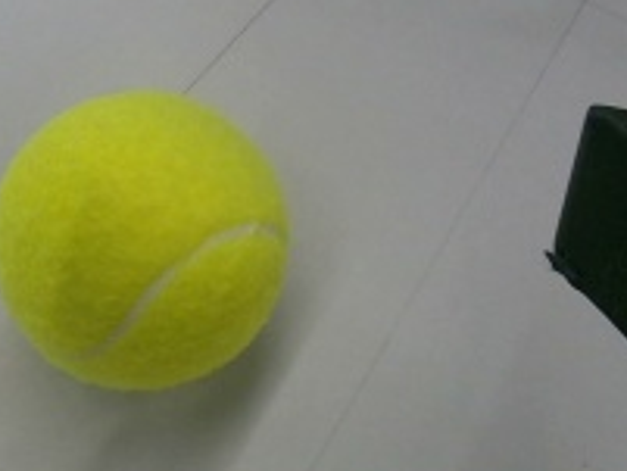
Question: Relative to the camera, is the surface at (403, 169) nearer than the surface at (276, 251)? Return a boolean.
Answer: False

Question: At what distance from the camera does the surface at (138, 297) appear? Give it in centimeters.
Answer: 12.3 centimetres.

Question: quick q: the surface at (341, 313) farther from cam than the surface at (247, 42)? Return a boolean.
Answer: False

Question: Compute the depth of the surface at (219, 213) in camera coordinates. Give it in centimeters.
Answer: 13.0 centimetres.

